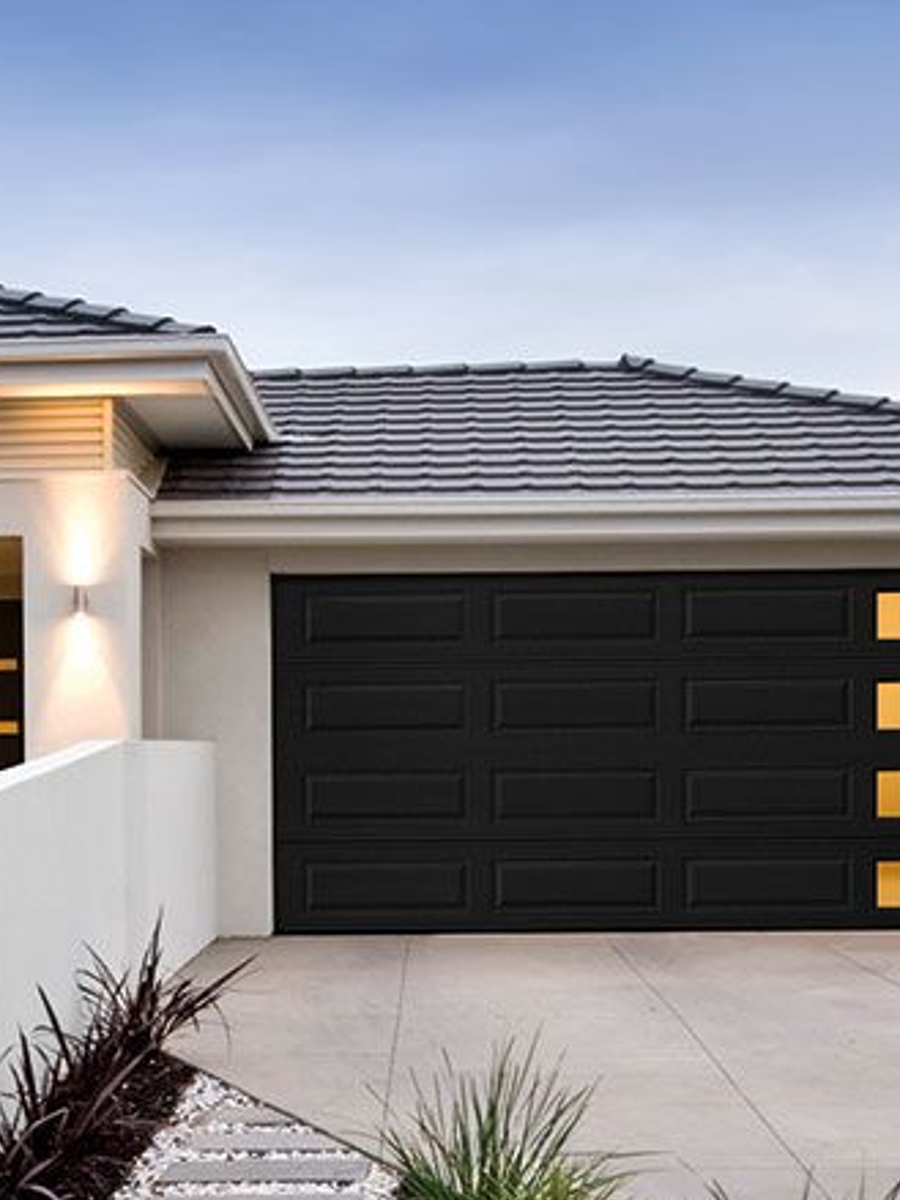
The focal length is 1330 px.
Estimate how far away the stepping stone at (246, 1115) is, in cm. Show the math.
Endpoints: (202, 1112), (292, 1119)
Actual size ≈ 36.6 cm
Size in pixels = √((292 - 202)² + (1119 - 1112)²) = 90 px
Distance from the camera = focal length · actual size / size in pixels = 1330 · 36.6 / 90 = 540.9 cm
